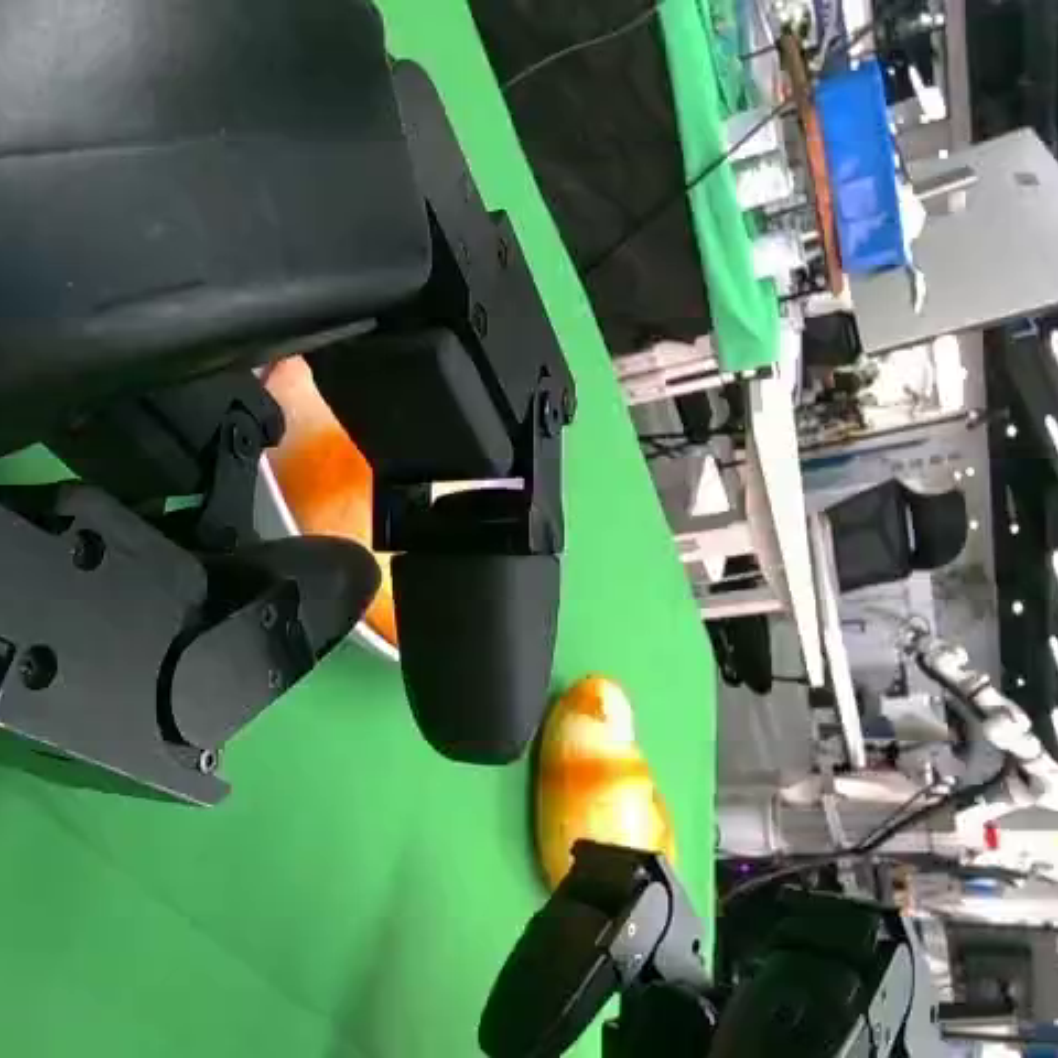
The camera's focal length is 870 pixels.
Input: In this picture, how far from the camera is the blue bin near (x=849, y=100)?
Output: Around 39.0 inches.
